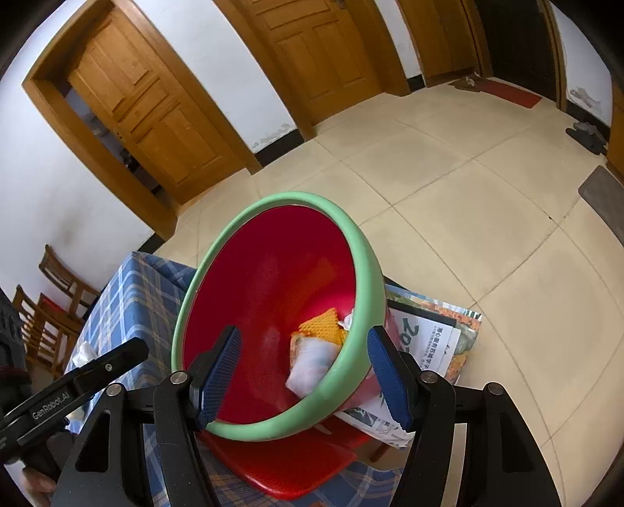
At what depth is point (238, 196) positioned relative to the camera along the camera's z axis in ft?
4.963

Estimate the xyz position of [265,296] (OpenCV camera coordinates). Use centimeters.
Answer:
(-6.5, 4.7, 36.9)

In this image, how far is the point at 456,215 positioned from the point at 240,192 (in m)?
1.304

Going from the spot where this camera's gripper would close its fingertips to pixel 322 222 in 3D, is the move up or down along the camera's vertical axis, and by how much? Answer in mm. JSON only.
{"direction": "up", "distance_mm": 81}

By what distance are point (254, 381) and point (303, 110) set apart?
1669 millimetres

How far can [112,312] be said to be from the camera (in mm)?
301

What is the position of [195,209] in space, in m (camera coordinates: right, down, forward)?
(-0.886, -0.457, 1.750)

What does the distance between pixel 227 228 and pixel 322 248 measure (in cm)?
12.4

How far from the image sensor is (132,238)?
5.257ft

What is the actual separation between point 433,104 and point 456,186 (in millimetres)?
919

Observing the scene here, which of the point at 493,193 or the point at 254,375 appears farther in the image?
the point at 493,193

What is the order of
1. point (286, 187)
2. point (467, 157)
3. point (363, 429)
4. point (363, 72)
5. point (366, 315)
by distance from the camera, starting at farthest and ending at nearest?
point (363, 72)
point (286, 187)
point (467, 157)
point (363, 429)
point (366, 315)

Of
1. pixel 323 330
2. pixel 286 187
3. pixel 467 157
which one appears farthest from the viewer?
pixel 286 187

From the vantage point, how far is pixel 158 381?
0.633 ft

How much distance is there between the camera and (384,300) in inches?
6.58

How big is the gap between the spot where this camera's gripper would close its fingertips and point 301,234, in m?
0.179

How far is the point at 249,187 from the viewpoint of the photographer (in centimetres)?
151.9

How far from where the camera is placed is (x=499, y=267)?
565 mm

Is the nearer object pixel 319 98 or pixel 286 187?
pixel 286 187

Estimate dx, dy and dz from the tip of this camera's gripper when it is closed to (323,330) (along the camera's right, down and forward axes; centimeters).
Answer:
(2.7, 7.2, 27.3)

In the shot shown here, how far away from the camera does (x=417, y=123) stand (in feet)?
3.751

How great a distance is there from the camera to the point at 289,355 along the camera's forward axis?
1.328 ft

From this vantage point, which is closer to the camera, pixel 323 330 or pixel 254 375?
pixel 254 375

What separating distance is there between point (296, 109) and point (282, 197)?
1.497 meters

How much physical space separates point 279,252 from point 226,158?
1.676m

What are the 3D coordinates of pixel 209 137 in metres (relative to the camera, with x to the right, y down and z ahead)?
(-0.726, -0.959, 1.507)

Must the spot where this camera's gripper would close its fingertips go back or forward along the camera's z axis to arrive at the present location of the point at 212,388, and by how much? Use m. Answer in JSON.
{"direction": "back", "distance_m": 0.055}
